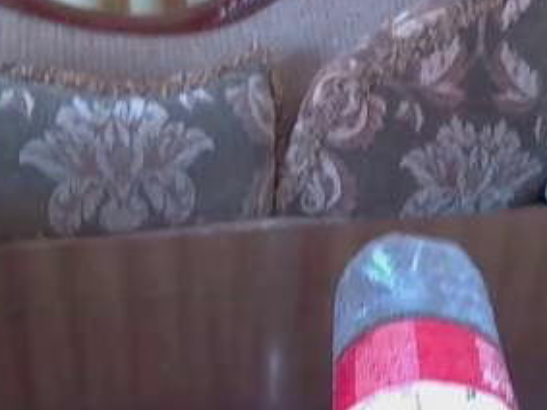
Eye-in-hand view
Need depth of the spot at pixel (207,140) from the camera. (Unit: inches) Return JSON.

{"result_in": 54.6}

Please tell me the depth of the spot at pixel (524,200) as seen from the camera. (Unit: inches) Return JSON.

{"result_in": 58.5}

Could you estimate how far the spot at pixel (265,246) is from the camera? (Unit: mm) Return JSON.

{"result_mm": 449}

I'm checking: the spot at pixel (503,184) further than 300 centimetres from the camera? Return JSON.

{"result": false}

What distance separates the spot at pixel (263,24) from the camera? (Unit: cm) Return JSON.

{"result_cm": 158.9}

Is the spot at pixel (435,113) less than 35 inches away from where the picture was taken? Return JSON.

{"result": false}

